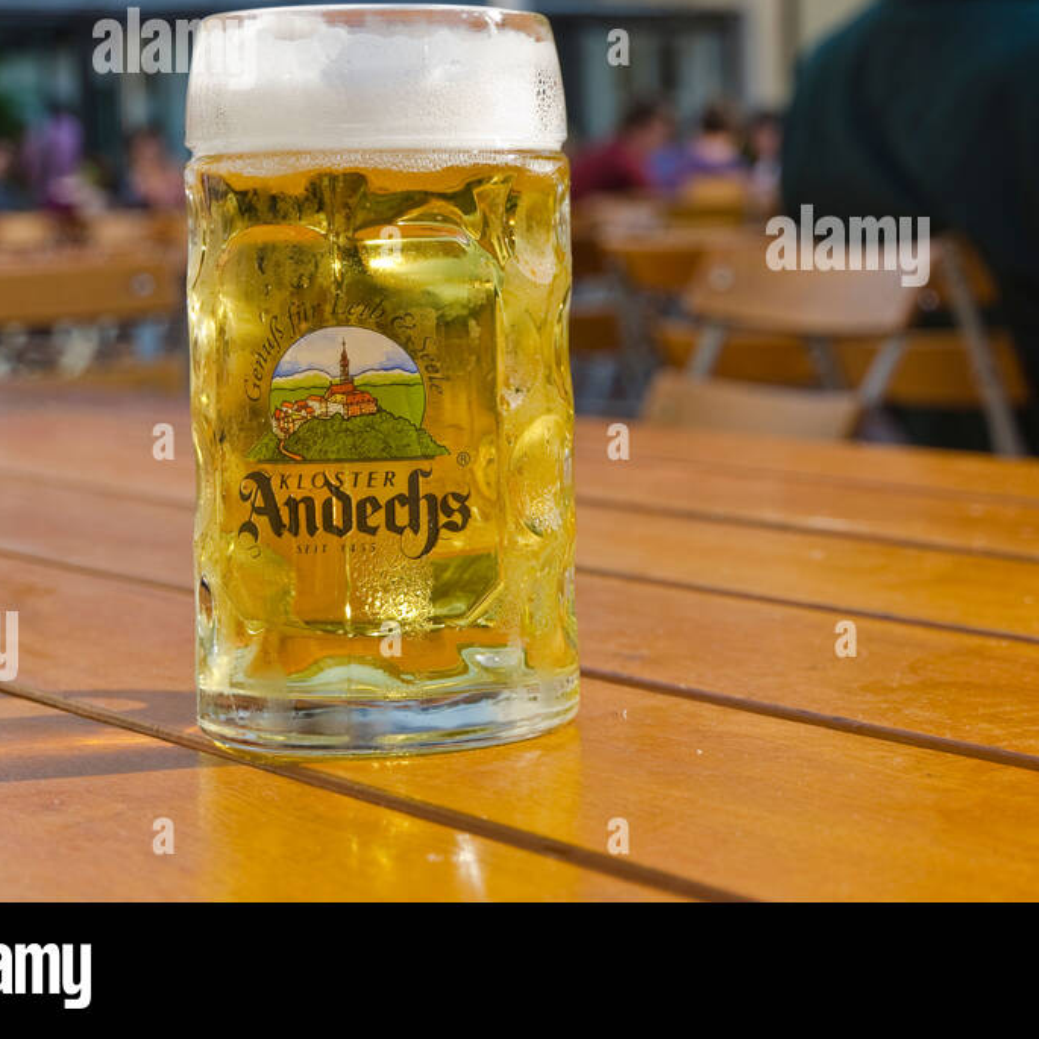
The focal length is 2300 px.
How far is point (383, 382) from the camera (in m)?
0.735
